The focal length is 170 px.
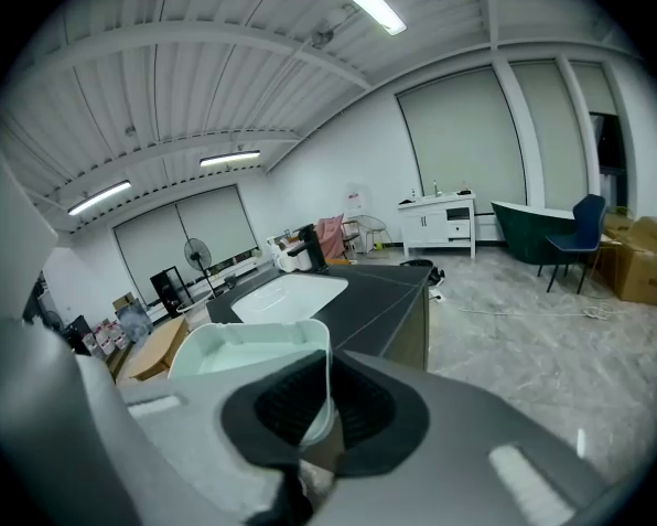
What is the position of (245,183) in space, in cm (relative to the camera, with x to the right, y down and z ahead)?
(-241.8, -231.7, 431.3)

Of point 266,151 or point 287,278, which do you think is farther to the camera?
point 266,151

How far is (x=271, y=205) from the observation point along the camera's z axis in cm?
489.7

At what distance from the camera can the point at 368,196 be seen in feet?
9.710

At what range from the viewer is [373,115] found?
226.2 centimetres

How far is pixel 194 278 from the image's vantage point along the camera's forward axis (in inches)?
140.32

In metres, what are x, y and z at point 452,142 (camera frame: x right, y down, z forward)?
(1.801, -1.782, 1.784)

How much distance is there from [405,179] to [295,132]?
2599mm

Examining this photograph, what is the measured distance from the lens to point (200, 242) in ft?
10.419

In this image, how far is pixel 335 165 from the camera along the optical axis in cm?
316.2

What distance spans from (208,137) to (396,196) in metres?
3.329

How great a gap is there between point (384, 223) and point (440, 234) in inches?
45.90

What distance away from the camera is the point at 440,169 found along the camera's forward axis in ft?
6.807

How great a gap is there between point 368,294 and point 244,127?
344.5 centimetres

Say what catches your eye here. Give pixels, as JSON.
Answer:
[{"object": "tub", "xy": [248, 350]}]

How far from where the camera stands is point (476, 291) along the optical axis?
120.8 centimetres

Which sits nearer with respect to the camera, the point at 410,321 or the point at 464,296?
the point at 410,321

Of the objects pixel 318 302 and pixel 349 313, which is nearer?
pixel 349 313
